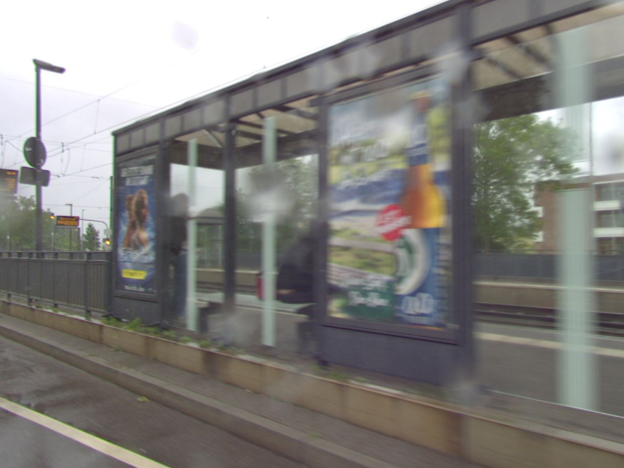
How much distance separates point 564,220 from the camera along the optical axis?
2.72 meters

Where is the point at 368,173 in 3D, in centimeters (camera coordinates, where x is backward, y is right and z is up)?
(-382, 44, 45)

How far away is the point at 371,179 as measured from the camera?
12.5 feet

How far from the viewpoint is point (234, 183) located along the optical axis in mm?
5097

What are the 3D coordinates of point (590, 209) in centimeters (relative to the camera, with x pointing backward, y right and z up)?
(-264, 153, 13)

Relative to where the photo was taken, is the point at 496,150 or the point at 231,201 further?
the point at 496,150

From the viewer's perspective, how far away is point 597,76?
2.64m

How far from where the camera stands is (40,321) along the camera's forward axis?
8942mm

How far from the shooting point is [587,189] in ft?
8.74

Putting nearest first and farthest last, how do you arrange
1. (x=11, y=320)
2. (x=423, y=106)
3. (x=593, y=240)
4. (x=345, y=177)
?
(x=593, y=240) → (x=423, y=106) → (x=345, y=177) → (x=11, y=320)

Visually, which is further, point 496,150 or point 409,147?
point 496,150

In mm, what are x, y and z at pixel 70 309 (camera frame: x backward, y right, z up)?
(-8584, -3914, -1194)

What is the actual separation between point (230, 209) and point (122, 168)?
9.07 ft

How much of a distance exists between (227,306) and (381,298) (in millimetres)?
6534

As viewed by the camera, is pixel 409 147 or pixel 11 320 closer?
pixel 409 147

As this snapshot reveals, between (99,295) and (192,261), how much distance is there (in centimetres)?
257

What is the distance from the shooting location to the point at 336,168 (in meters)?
4.04

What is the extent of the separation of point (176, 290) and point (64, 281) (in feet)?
10.2

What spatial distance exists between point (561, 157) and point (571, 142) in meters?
0.10

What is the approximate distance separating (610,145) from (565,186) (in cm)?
33

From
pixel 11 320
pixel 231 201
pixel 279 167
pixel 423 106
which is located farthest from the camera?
pixel 11 320

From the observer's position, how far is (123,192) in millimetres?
6984

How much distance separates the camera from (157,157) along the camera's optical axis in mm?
6353
